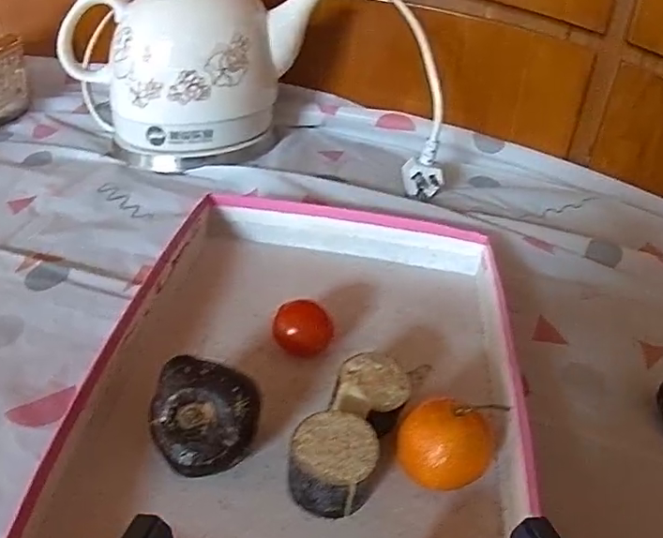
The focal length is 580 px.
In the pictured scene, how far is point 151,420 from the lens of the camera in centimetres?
22.3

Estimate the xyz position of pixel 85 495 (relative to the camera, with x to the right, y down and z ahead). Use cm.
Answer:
(-10.1, 8.9, 20.6)

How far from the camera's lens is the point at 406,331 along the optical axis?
314 millimetres

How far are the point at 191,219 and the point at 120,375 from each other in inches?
4.77

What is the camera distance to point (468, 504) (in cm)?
22.3

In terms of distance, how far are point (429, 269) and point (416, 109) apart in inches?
9.71

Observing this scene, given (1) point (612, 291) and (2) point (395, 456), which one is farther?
(1) point (612, 291)

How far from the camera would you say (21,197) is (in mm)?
417

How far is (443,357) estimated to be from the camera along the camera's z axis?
0.985 feet

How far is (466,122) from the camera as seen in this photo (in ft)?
1.784

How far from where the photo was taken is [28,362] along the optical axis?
0.892 ft

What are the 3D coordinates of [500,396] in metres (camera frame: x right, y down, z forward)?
(0.082, 0.060, 0.265)

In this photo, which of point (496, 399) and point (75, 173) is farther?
point (75, 173)

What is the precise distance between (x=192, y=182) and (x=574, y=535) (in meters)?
0.364

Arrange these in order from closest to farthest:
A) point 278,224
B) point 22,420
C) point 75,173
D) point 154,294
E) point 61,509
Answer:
point 61,509
point 22,420
point 154,294
point 278,224
point 75,173

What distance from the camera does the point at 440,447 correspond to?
21.5cm

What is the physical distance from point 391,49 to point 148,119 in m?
0.238

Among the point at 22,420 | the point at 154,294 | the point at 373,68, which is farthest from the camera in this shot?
the point at 373,68

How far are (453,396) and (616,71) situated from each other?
381 mm

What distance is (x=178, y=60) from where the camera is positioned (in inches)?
16.52

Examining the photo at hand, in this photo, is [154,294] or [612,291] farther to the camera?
[612,291]

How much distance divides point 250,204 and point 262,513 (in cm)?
21.1

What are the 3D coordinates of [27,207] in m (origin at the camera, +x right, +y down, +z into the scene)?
(-0.235, -0.056, 0.406)
